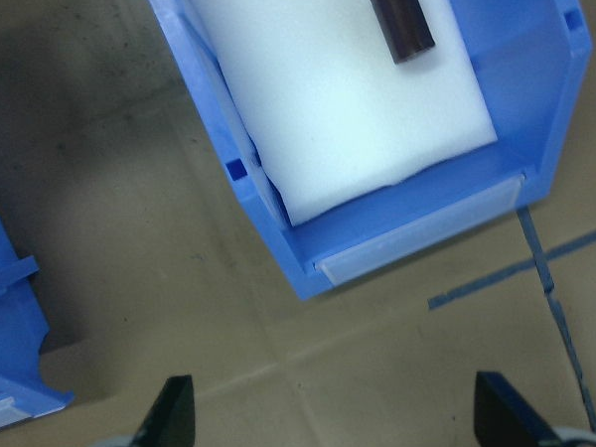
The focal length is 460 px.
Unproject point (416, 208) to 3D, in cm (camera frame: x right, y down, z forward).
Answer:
(8.3, -1.1, 32.2)

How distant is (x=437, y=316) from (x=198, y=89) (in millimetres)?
280

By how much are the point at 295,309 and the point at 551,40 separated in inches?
10.42

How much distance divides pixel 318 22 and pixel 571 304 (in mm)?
319

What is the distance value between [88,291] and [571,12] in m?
0.387

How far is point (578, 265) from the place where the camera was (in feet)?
1.286

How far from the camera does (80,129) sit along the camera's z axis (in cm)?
36.2

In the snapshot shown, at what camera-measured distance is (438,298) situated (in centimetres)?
39.3

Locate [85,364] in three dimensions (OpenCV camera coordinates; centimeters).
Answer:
(-18.1, 12.0, 39.3)

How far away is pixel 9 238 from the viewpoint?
37.4 centimetres

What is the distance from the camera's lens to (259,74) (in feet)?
1.139

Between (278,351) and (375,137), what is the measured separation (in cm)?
19.7

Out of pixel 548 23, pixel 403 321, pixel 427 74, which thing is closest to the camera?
pixel 548 23

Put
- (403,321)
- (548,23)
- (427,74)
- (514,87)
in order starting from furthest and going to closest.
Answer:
(403,321), (427,74), (514,87), (548,23)

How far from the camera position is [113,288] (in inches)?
15.09

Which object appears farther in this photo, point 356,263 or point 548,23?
point 356,263

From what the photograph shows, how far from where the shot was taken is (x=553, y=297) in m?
0.396

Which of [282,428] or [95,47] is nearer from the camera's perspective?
[95,47]

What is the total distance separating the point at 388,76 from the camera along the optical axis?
35.1 cm

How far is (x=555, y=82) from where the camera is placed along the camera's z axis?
0.865 feet

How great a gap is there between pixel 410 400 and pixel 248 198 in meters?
0.268

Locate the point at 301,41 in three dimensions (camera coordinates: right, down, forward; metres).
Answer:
(0.003, -0.139, 0.348)

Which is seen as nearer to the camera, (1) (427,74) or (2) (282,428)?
(1) (427,74)
